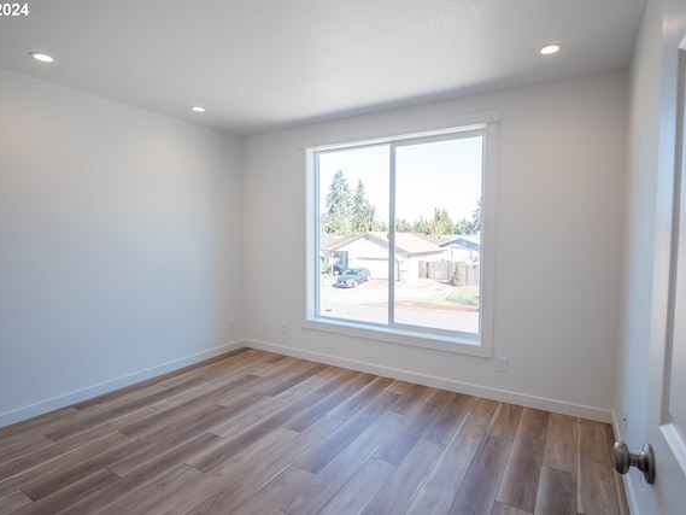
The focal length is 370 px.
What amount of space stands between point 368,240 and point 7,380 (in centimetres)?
321

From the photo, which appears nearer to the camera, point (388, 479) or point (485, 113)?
point (388, 479)

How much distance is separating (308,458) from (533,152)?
2824mm

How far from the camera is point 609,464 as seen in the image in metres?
2.21

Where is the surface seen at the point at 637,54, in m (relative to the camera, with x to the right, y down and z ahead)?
(1.79, -1.23, 2.16)

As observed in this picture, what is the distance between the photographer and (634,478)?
69.9 inches

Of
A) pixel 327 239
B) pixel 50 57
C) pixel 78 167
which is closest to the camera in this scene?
pixel 50 57

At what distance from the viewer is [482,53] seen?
2.42 meters

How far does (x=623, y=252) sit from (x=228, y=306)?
13.3ft

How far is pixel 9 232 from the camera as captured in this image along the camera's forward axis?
9.44ft

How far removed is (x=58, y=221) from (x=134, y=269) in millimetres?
739

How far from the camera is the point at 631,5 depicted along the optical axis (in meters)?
1.88

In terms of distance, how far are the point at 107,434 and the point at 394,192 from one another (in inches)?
123

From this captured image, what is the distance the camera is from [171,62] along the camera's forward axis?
267 centimetres

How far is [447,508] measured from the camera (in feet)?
6.30

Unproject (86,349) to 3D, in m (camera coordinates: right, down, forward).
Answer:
(-2.24, 0.80, 3.32)

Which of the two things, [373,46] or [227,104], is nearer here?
[373,46]

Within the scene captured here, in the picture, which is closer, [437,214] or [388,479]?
[388,479]

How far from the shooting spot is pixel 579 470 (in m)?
2.18

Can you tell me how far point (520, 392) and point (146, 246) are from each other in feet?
12.2

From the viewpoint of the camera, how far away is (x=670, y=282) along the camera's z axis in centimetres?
66

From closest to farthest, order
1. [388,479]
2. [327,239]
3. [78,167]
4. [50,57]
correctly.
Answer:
[388,479] < [50,57] < [78,167] < [327,239]

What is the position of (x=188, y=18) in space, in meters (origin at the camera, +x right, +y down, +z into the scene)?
(-0.87, -1.36, 2.13)
